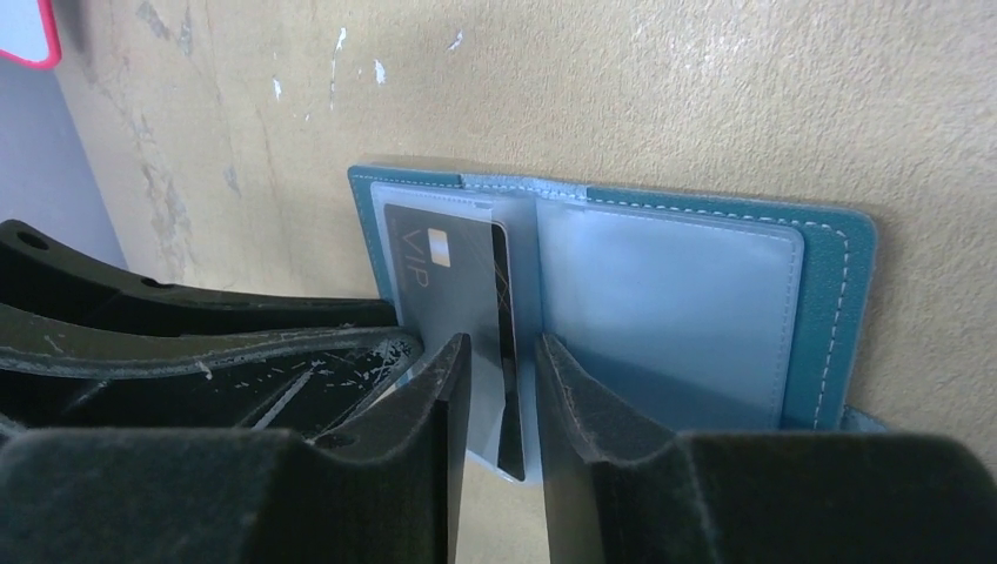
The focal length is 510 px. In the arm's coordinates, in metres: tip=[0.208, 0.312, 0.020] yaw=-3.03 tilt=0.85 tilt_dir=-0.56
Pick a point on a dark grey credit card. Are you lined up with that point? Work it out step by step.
Dark grey credit card: pixel (448, 249)
Spot straight below the gripper: (502, 342)
Error right in the picture ≈ -0.018 m
Error up in the picture ≈ 0.025 m
Picture right, in the arm's axes = (cos(yaw), sin(yaw)) = (cos(-3.03), sin(-3.03)) = (-0.994, -0.111)
Picture up, in the arm's axes = (-sin(yaw), cos(yaw)) = (0.111, -0.994)
Move = error right · picture right + error up · picture up = -0.018 · (-0.994, -0.111) + 0.025 · (0.111, -0.994) = (0.021, -0.023) m
New position = tip + move = (0.208, 0.312) + (0.021, -0.023) = (0.229, 0.289) m
Length of the move = √(0.021² + (-0.023)²) = 0.031 m
Lined up (within 0.02 m)? 0.031 ≥ 0.02, so no
